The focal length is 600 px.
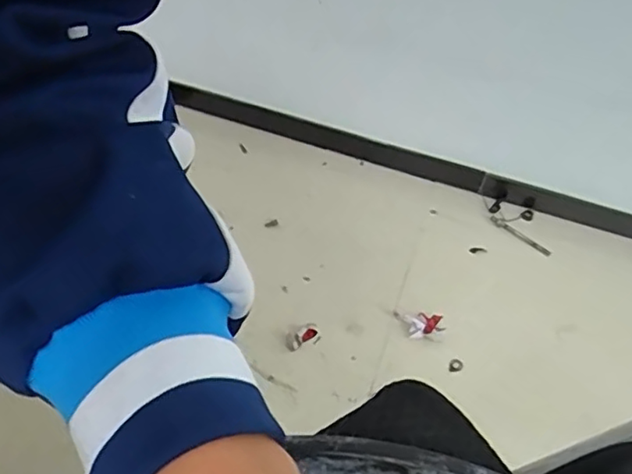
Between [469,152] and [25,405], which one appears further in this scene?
[469,152]

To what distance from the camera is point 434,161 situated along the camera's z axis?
3.473ft

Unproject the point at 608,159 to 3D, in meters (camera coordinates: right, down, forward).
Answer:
(0.447, -0.119, 0.921)

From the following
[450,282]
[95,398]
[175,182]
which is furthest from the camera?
[450,282]

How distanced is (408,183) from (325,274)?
0.250m

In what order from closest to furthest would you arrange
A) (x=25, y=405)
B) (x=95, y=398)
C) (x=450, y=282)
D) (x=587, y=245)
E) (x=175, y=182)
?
(x=95, y=398), (x=175, y=182), (x=25, y=405), (x=450, y=282), (x=587, y=245)

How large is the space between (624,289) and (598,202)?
154 millimetres

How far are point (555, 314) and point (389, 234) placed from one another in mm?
287

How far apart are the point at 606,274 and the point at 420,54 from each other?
0.490 metres

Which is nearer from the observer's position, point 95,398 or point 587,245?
point 95,398

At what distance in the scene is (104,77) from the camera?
250 mm

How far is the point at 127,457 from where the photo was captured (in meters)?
0.180

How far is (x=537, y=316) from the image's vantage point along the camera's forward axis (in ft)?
2.981

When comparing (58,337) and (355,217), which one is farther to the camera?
(355,217)

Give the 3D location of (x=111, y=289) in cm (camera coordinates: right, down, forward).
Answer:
(-6.6, 1.7, 19.3)

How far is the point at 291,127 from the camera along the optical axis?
1078 mm

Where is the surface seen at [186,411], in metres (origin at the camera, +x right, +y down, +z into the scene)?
(-0.038, 0.051, 0.176)

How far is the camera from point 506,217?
3.430 ft

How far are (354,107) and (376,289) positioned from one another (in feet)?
1.135

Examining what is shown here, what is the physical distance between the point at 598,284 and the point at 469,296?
10.07 inches

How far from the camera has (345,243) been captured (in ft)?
3.258

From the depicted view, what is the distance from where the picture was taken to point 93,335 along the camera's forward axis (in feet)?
0.645

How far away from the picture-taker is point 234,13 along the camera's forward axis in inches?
43.02
